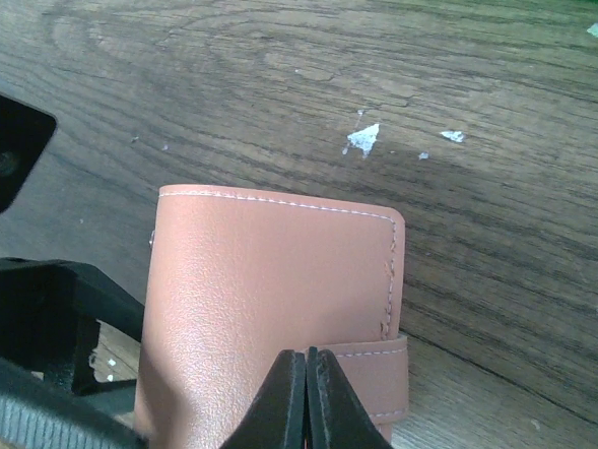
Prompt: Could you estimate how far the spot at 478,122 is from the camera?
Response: approximately 7.3 inches

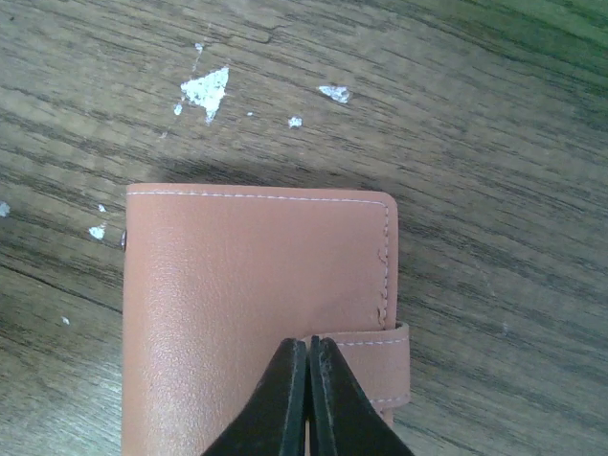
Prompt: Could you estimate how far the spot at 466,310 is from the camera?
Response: approximately 4.7 inches

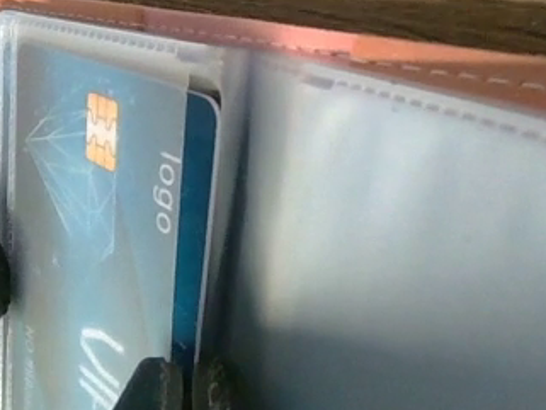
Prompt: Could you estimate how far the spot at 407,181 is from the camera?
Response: approximately 3.0 inches

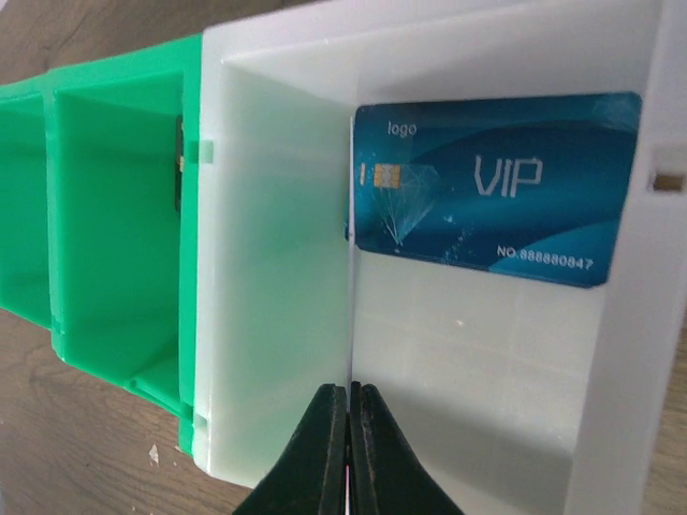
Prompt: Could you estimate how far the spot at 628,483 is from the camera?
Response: approximately 2.7 inches

